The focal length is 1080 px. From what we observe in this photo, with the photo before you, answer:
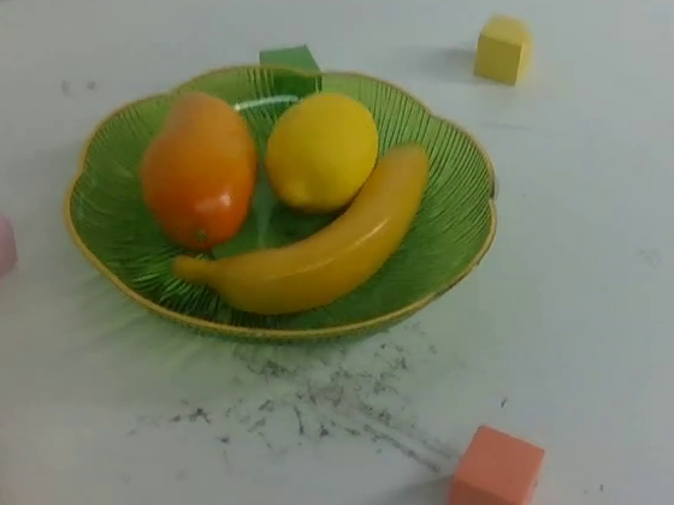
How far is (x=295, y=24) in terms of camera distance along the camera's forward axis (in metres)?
0.867

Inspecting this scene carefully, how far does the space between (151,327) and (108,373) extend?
3.8cm

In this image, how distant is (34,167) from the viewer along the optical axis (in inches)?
28.13

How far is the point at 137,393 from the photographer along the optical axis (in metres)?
0.581

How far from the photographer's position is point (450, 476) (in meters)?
0.552

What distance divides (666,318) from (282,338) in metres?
0.236

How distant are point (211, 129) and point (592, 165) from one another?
0.276 metres

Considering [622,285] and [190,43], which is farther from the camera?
[190,43]

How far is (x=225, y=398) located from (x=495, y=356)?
0.501 feet

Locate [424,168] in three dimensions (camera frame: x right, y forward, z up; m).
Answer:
(0.054, 0.668, 0.052)

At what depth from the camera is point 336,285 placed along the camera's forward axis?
0.611 meters

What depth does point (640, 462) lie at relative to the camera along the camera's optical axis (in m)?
0.565

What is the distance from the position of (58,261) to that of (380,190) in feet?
0.626

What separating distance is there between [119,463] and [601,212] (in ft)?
1.155

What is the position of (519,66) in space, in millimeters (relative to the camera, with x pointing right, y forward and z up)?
(137, 808, 141)

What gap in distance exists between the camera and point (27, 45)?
0.822 m

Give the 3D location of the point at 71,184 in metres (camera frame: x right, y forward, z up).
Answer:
(-0.151, 0.643, 0.039)

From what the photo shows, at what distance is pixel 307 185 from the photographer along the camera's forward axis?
25.14 inches

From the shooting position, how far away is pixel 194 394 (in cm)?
58.3

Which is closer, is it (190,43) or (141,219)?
(141,219)

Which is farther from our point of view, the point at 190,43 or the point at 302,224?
the point at 190,43
